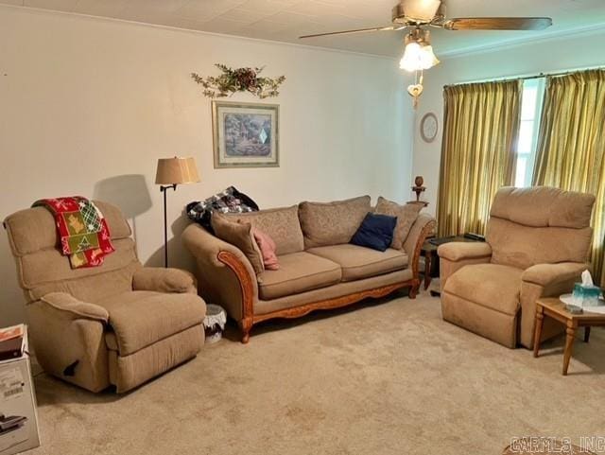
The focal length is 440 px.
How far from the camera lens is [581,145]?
384 cm

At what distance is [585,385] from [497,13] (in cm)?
261

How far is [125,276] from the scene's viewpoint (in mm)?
3246

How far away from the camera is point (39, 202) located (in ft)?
10.0

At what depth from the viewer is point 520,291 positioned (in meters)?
3.16

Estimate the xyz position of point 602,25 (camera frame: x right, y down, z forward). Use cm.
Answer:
(248, -167, 359)

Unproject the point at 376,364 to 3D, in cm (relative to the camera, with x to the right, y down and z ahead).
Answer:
(51, 93, 296)

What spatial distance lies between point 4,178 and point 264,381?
2.43m

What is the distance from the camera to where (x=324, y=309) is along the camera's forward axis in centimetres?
379

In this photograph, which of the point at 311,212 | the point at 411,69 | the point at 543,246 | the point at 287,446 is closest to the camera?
the point at 287,446

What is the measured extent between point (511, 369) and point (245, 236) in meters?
2.07

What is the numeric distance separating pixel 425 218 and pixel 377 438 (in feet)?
7.85

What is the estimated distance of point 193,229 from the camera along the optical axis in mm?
3648

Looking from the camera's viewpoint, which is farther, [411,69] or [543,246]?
[543,246]

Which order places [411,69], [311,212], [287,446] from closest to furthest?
[287,446]
[411,69]
[311,212]

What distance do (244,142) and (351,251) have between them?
1482 mm

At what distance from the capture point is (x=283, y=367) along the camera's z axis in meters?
2.93

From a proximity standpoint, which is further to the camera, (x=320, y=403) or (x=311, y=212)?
(x=311, y=212)

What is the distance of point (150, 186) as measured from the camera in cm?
385

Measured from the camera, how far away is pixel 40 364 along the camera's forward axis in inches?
109

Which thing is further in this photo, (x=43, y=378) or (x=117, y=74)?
(x=117, y=74)

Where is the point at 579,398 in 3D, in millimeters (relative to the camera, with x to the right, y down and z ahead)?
(1628, 1004, 2553)

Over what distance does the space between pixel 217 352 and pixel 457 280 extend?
1.97m
